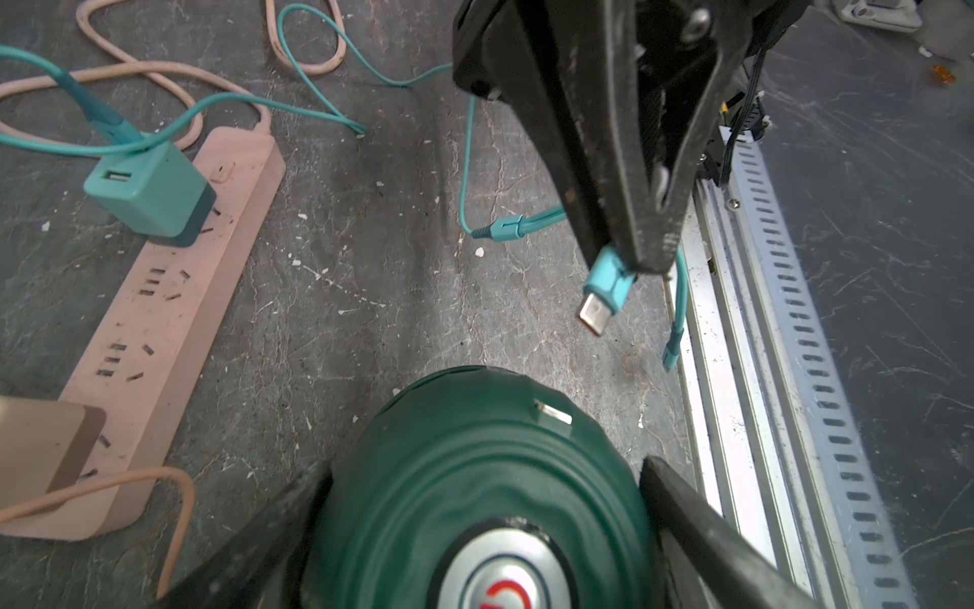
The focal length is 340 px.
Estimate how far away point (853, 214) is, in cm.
33.2
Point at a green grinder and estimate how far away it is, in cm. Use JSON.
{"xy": [485, 508], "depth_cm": 6.6}
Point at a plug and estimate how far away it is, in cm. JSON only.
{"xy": [150, 187], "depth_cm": 17.1}
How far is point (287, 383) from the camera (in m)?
0.207
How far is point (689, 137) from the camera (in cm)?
9.1
